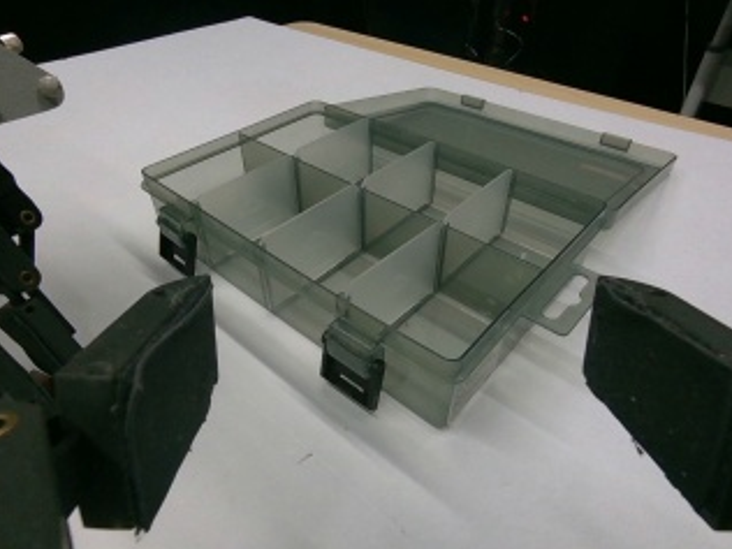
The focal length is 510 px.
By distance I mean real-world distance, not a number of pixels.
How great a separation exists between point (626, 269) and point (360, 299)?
0.148 metres

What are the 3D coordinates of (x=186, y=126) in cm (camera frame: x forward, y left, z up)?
(39.9, 14.3, 11.8)

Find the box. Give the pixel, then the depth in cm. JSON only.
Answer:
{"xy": [367, 249], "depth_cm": 26.8}

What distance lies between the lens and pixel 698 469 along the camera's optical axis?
2.79 inches

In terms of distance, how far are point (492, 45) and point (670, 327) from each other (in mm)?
2031

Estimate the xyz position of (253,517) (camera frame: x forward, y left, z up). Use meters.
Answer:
(0.162, 0.036, -0.079)

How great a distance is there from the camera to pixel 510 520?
162mm

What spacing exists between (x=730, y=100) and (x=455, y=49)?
897 millimetres

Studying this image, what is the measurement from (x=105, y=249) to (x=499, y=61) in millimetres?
1936

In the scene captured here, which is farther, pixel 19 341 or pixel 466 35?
pixel 466 35

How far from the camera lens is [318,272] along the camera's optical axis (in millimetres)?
251

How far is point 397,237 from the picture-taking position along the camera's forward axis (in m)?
0.249

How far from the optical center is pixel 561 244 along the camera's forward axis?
0.868ft

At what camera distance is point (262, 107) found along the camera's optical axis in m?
0.426

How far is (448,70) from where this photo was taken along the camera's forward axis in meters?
0.533

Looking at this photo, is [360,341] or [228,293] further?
[228,293]

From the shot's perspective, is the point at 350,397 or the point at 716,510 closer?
the point at 716,510

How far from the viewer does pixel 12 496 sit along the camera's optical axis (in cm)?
4.6
